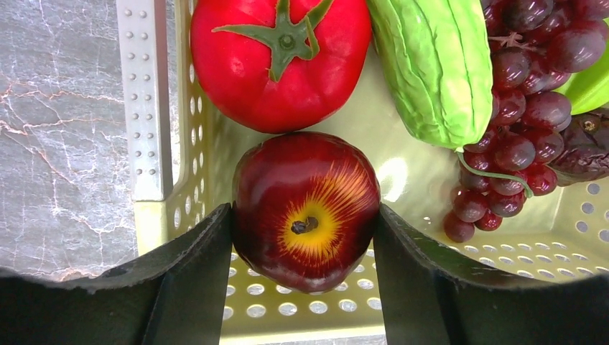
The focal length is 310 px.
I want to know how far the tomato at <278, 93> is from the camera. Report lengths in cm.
12.8 cm.

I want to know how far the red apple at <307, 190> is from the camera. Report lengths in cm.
11.6 cm.

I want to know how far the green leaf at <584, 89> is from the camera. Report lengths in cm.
17.8 cm.

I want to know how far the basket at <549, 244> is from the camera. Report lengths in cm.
22.7 cm.

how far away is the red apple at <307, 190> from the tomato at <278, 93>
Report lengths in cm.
4.2 cm.

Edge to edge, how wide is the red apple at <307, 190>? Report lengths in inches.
2.3 in.

